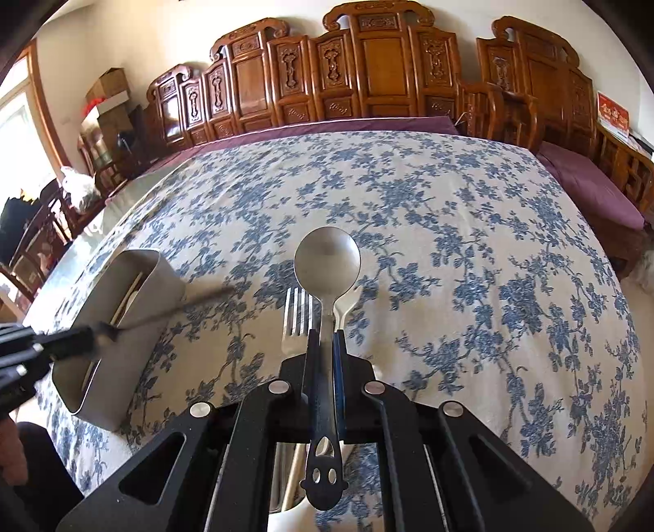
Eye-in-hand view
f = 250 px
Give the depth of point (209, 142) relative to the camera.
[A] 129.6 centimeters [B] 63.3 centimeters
[A]
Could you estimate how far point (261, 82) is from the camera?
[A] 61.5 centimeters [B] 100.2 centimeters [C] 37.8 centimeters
[B]
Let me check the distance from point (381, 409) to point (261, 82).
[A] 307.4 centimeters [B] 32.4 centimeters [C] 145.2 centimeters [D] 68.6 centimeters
[C]
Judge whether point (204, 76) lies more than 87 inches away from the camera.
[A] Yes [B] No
[B]
